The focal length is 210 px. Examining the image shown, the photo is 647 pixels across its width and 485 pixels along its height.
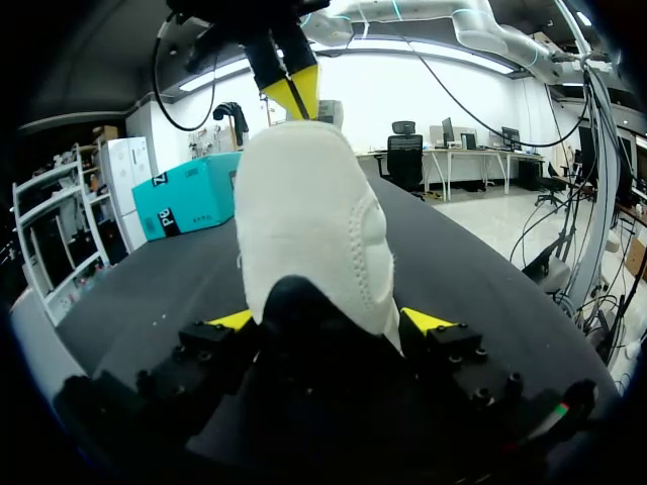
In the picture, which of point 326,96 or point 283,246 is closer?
point 283,246

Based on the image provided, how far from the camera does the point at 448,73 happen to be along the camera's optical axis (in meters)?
2.464

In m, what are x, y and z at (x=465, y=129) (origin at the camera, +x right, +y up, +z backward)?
(2.449, 1.929, -2.852)

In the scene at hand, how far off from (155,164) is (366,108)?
3620 millimetres

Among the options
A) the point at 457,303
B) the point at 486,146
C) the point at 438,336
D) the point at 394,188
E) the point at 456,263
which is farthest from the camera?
the point at 486,146

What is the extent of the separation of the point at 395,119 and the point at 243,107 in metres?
2.468

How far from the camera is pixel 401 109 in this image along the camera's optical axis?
2.824 m

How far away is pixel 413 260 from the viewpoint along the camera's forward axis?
0.641 ft

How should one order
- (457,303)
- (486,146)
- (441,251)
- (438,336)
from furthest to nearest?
(486,146) > (441,251) > (457,303) > (438,336)

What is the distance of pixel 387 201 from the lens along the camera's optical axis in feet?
1.287

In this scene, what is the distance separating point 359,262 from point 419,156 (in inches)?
104.41

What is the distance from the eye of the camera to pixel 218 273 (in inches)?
8.92

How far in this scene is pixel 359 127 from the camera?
2948 millimetres

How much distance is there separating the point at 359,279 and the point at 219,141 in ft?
12.563

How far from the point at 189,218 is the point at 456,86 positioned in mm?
4317

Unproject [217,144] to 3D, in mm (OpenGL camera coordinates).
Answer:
(-1891, 1598, -3056)

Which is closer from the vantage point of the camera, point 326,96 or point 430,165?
point 326,96

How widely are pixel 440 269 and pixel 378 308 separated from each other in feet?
0.410

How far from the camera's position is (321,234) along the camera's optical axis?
73 mm

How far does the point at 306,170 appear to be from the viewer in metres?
0.067

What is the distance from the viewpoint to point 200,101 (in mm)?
2715

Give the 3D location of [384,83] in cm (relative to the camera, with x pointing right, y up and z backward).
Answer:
(89.9, 246.0, -264.6)

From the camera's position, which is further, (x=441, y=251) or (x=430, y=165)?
(x=430, y=165)
